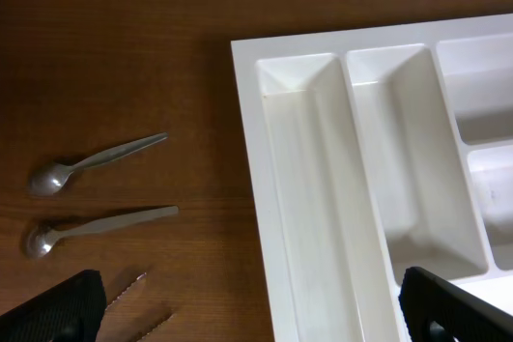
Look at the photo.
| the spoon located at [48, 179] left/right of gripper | Left |
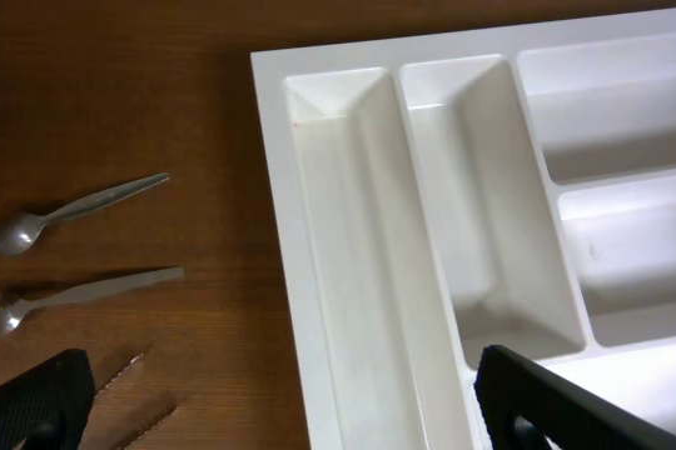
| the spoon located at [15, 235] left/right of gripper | Left |
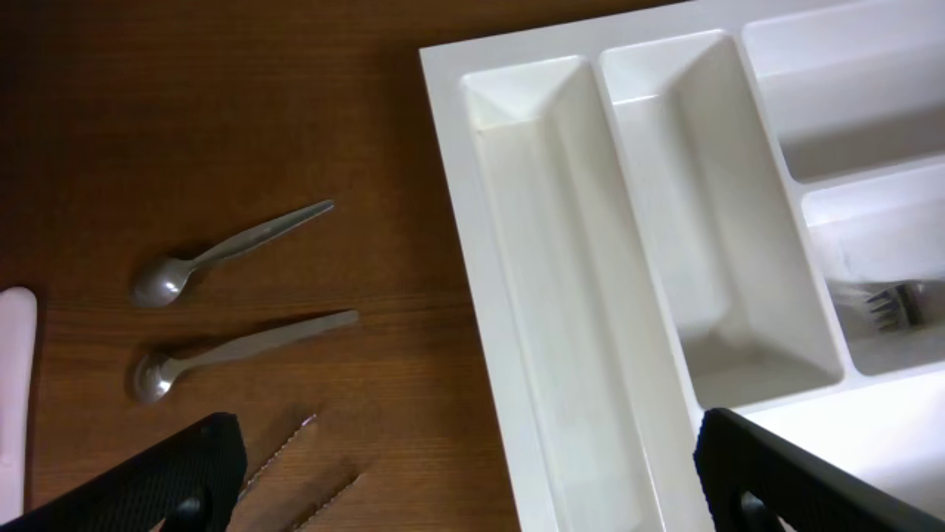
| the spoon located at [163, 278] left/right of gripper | Left |
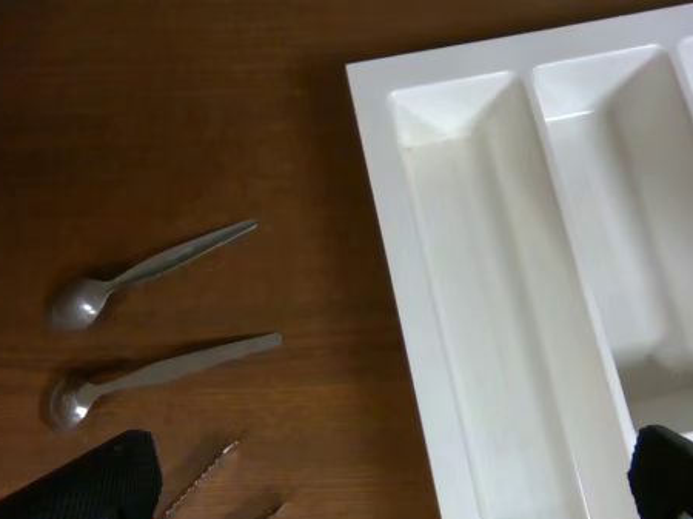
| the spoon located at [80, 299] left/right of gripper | Left |
